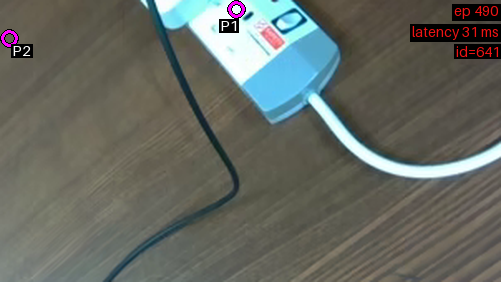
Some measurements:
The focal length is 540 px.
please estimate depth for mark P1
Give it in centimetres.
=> About 41 cm
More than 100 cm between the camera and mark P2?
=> No
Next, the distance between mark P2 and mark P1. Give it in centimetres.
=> About 24 cm
